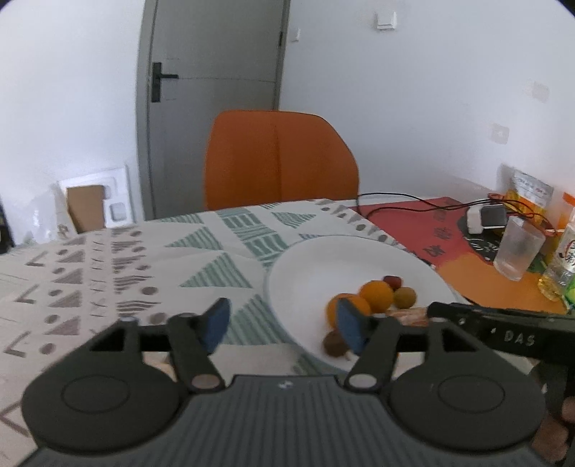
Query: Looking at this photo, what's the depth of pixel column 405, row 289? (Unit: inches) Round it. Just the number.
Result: 11
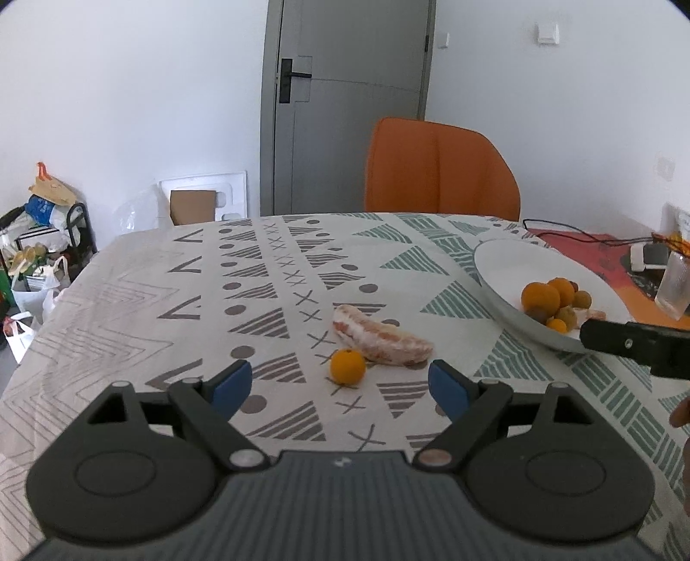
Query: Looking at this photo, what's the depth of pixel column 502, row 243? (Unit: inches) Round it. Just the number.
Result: 14
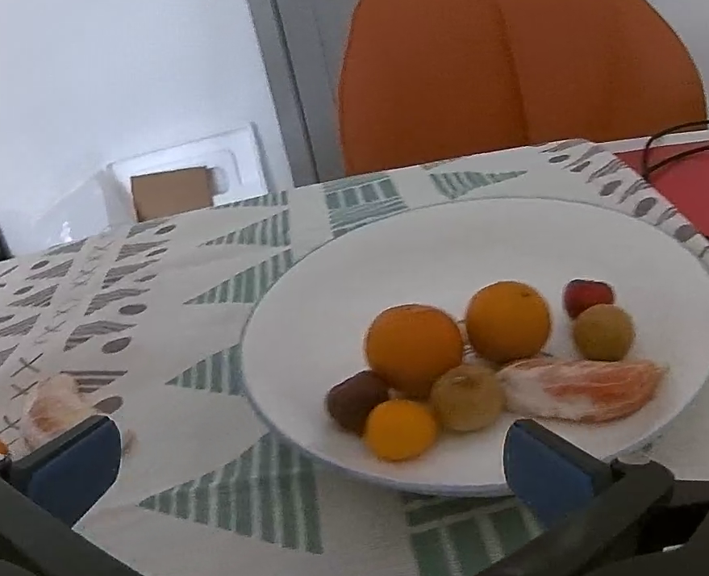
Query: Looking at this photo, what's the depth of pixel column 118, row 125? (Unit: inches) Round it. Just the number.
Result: 64
